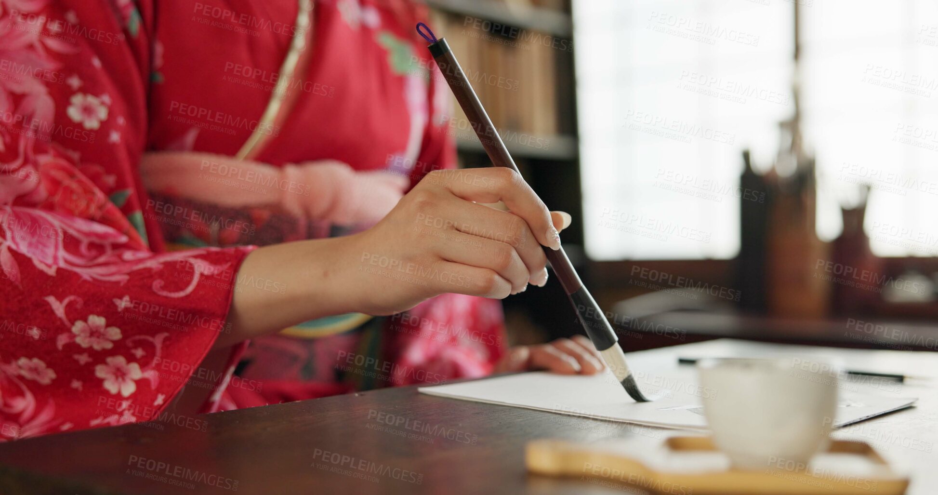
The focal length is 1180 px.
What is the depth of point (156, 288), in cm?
72.9
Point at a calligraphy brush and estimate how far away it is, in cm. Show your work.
Location: (557, 256)
Endpoints: (422, 22), (639, 400)
Apparent size = sqrt((639 - 422)^2 + (400 - 22)^2) = 436 px
Physical size: about 25.7 cm
Distance = focal length * physical size / apparent size = 1180 * 25.7 / 436 = 69.6 cm
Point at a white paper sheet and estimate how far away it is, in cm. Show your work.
Location: (625, 408)
Endpoints: (422, 390), (914, 401)
Apparent size = sqrt((914 - 422)^2 + (401 - 390)^2) = 492 px
Physical size: about 30.0 cm
Distance = focal length * physical size / apparent size = 1180 * 30.0 / 492 = 72.0 cm
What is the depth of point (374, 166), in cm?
103.6
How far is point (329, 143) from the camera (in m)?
1.00
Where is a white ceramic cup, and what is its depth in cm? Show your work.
Location: (770, 408)
Endpoints: (705, 405), (836, 410)
Apparent size = sqrt((836 - 705)^2 + (410 - 405)^2) = 131 px
Physical size: about 5.6 cm
Distance = focal length * physical size / apparent size = 1180 * 5.6 / 131 = 50.4 cm
